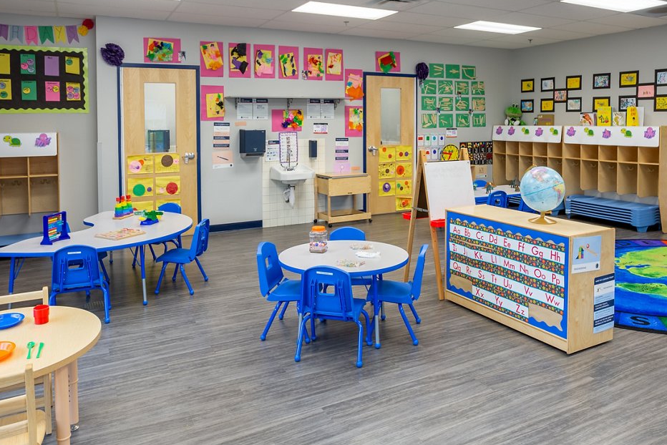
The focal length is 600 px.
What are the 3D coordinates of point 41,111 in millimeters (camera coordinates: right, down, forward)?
(-3890, -1470, 8309)

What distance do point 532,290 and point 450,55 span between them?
297 inches

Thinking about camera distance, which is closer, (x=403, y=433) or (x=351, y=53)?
(x=403, y=433)

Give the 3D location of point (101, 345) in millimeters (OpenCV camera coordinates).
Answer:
(-1794, 955, 4720)

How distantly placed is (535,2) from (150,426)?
21.2 ft

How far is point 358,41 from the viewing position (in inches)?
401

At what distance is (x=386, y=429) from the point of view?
3306 millimetres

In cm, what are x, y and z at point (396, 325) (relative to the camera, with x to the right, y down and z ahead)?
(54, 88, 508)

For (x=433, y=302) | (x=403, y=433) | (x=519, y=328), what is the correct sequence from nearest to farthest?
1. (x=403, y=433)
2. (x=519, y=328)
3. (x=433, y=302)

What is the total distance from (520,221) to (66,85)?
21.5 ft

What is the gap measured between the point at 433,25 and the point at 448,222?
4.49 meters

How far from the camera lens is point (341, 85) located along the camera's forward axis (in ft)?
33.2

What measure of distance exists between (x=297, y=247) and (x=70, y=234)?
2.35 metres

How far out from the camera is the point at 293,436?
10.7ft

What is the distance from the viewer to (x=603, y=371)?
3.98 metres

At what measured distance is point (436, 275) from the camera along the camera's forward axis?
5.73 m

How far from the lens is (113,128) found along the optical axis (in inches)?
338

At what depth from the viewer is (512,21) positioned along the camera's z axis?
8.57 meters

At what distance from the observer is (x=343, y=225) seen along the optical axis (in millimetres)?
9933

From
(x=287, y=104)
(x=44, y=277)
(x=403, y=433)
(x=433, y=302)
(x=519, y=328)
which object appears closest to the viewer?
(x=403, y=433)

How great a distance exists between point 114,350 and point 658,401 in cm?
378

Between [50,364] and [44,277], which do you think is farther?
[44,277]

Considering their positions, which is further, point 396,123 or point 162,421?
point 396,123
